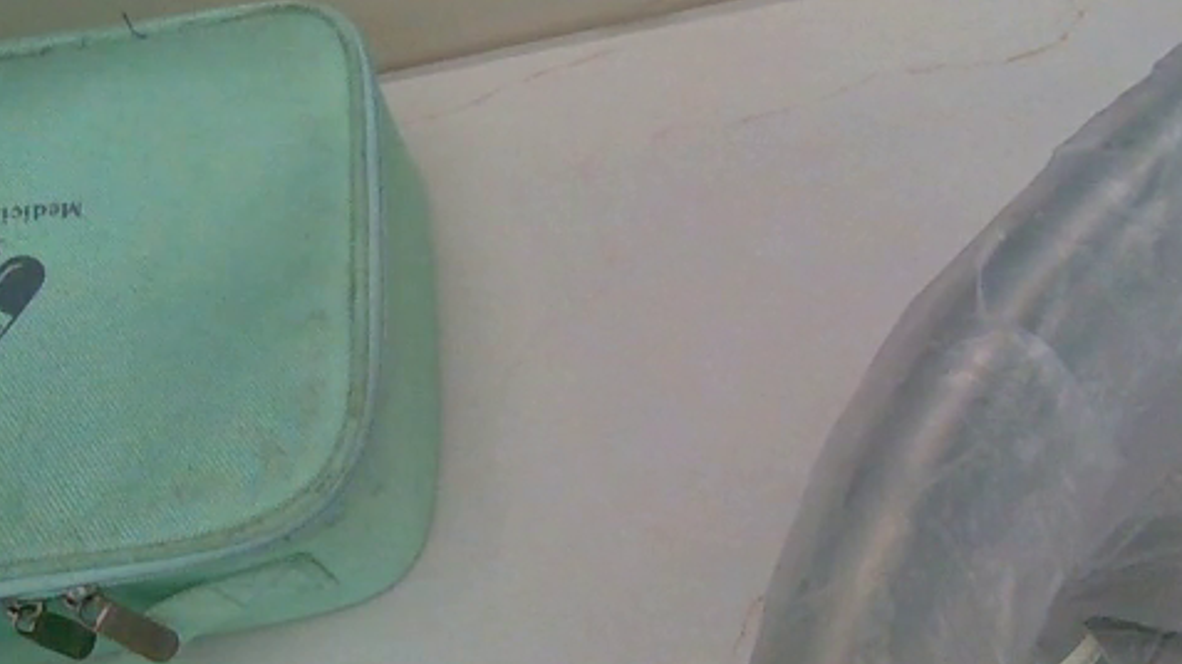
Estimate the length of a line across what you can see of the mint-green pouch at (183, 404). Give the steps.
Physical size ≈ 23.3 cm
Edges: (183, 18), (183, 645)
Apparent size = 645 - 18 = 627 px
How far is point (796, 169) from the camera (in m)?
0.446
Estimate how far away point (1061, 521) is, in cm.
8.2
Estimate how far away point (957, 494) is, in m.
0.078
